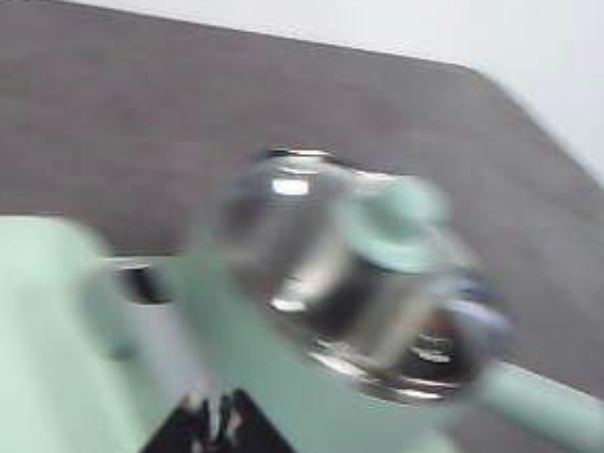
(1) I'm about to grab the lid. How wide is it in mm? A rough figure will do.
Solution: about 147 millimeters
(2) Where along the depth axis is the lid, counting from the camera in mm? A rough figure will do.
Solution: about 435 millimeters
